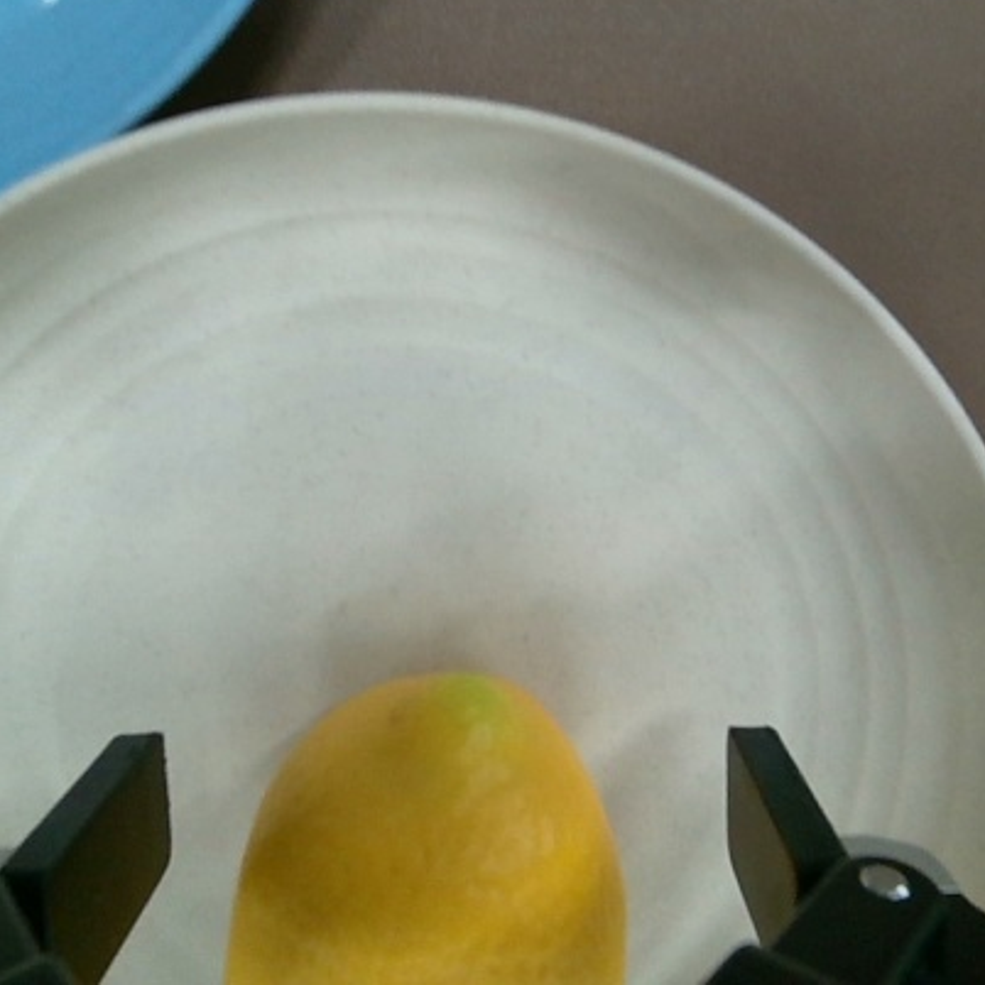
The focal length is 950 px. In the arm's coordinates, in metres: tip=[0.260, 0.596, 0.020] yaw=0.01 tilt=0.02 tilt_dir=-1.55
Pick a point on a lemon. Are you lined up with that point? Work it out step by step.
Lemon: at (432, 844)
Where the gripper would land: (448, 745)
Gap right in the image: about 0.000 m
Gap up in the image: about 0.002 m
Image right, in the arm's axes = (cos(yaw), sin(yaw)) = (cos(0.01), sin(0.01)) = (1.000, 0.010)
Image up, in the arm's axes = (-sin(yaw), cos(yaw)) = (-0.010, 1.000)
Move = gap right * image right + gap up * image up = 0.000 * (1.000, 0.010) + 0.002 * (-0.010, 1.000) = (0.000, 0.002) m
Goal = tip + move = (0.260, 0.596) + (0.000, 0.002) = (0.260, 0.598) m
Distance to move = sqrt(0.000^2 + 0.002^2) = 0.002 m
Lined up (within 0.02 m)? 0.002 < 0.02, so yes
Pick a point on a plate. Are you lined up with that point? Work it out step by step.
Plate: at (295, 403)
Where the gripper would land: (448, 745)
Gap right in the image: about -0.026 m
Gap up in the image: about 0.059 m
Image right, in the arm's axes = (cos(yaw), sin(yaw)) = (cos(0.01), sin(0.01)) = (1.000, 0.010)
Image up, in the arm's axes = (-sin(yaw), cos(yaw)) = (-0.010, 1.000)
Move = gap right * image right + gap up * image up = -0.026 * (1.000, 0.010) + 0.059 * (-0.010, 1.000) = (-0.027, 0.059) m
Goal = tip + move = (0.260, 0.596) + (-0.027, 0.059) = (0.233, 0.655) m
Distance to move = sqrt((-0.027)^2 + 0.059^2) = 0.065 m
Lined up (within 0.02 m)? 0.065 >= 0.02, so no
